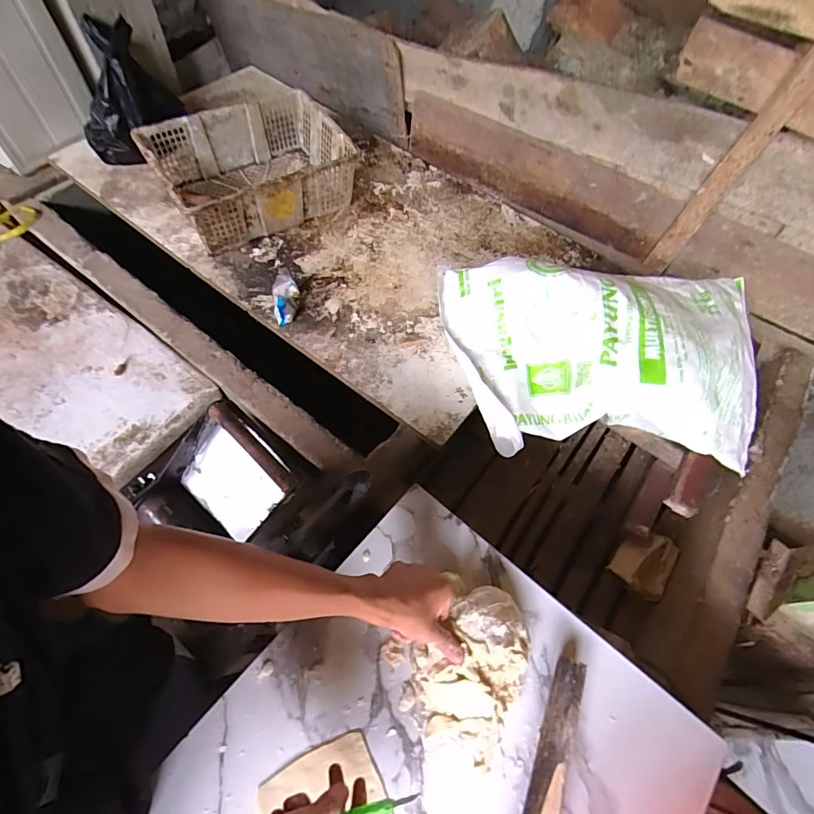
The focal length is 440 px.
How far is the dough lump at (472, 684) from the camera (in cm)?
52.6
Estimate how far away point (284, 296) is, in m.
1.005
